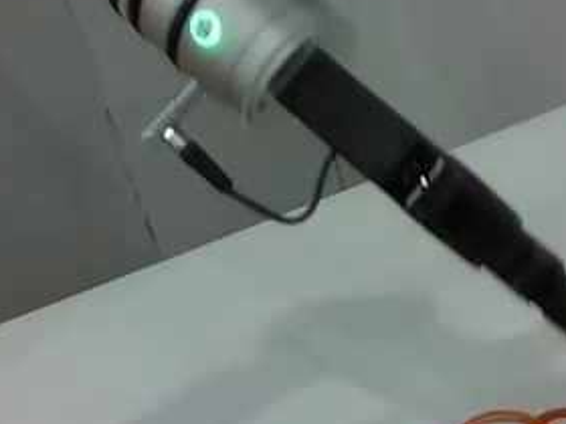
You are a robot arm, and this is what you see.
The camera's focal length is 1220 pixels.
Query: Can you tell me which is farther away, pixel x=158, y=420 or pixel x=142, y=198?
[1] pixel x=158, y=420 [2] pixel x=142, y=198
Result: [2]
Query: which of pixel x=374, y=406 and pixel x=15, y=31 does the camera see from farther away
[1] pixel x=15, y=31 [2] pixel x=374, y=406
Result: [1]
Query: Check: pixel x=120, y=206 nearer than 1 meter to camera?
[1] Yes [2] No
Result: [2]
